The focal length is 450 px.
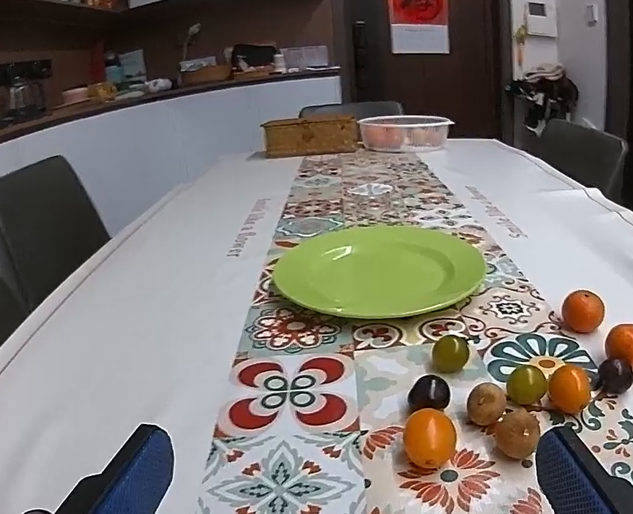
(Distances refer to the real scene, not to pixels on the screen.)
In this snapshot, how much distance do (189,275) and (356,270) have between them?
0.672 ft

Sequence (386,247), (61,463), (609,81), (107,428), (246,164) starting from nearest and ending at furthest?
1. (61,463)
2. (107,428)
3. (386,247)
4. (246,164)
5. (609,81)

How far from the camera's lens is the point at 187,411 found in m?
0.304

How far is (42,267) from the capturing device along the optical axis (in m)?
0.974

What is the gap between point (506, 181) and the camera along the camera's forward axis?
2.675 feet

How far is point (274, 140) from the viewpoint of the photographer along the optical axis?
1.205 metres

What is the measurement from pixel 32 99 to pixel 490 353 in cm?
182.2

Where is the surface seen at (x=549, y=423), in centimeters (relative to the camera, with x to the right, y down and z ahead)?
(15.1, 10.6, 24.9)

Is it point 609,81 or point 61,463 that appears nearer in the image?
point 61,463

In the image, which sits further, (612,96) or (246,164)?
(612,96)

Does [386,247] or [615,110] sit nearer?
[386,247]

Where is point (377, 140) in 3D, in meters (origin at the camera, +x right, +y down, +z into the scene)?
(0.160, -0.313, 1.170)

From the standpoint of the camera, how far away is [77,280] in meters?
0.558

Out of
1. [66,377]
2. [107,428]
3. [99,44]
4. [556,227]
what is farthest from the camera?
[99,44]

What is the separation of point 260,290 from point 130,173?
4.817ft

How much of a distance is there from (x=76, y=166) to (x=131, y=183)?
390 mm

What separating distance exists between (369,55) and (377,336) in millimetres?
2355

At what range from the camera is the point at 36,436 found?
0.282 meters

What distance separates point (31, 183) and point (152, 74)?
4.875ft

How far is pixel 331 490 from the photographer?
228 mm

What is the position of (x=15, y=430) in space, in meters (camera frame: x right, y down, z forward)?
(-0.252, 0.133, 0.289)

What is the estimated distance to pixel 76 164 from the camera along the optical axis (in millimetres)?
1319

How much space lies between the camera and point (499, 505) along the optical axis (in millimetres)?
201
